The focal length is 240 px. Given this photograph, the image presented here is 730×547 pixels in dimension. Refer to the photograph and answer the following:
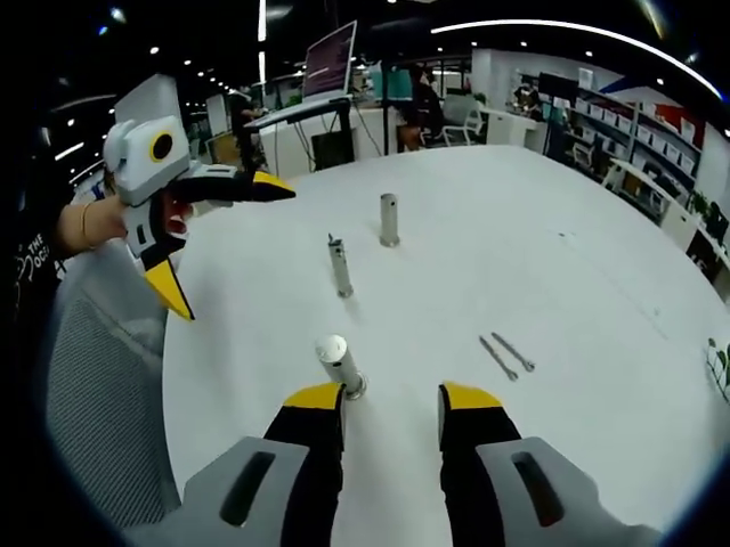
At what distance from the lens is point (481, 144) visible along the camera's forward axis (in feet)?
9.658

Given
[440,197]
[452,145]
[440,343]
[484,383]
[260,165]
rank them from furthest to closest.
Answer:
[260,165] > [452,145] > [440,197] > [440,343] > [484,383]

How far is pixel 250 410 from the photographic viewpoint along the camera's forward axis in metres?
0.155

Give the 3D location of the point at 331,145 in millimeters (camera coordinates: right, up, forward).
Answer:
(-460, 1238, 1973)

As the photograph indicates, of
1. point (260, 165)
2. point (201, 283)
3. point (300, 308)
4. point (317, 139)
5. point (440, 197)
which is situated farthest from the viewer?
point (260, 165)

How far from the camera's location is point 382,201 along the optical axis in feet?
0.862

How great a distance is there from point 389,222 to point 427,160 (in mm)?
393

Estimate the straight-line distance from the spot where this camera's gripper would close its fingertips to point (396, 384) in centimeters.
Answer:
5.4

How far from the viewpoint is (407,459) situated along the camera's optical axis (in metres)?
0.131

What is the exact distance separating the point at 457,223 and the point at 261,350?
0.982 feet

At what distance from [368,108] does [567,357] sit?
2143 mm

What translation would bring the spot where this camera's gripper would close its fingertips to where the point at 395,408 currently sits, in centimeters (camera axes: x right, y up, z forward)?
(0.7, -3.5, 3.5)

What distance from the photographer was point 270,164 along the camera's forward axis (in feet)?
5.612

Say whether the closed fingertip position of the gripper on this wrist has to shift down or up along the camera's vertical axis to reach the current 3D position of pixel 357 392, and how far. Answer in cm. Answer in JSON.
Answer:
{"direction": "down", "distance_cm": 2.5}

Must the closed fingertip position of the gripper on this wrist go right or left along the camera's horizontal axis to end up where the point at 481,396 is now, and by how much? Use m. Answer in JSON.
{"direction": "right", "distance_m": 0.037}

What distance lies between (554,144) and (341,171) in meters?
3.962

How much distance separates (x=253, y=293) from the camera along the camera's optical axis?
25.2 cm

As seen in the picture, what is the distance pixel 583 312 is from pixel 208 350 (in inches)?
16.29

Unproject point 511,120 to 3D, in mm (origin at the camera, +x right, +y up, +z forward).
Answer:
(1748, 2114, 2362)

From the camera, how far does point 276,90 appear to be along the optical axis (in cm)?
306.4

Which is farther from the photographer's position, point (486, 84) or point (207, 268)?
point (486, 84)

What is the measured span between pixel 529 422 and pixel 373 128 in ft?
6.874

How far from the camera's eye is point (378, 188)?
43.4 centimetres

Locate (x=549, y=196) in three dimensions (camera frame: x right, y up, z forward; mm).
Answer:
(377, 183, 422)

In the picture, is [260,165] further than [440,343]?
Yes

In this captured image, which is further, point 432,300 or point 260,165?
point 260,165

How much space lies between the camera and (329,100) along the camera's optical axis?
467 mm
